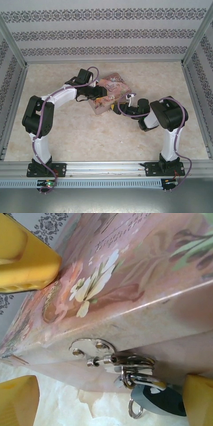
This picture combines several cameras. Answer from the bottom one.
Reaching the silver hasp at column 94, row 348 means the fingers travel 1 centimetre left, 2 centimetres up and 0 centimetres back.
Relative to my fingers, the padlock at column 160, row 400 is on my right.
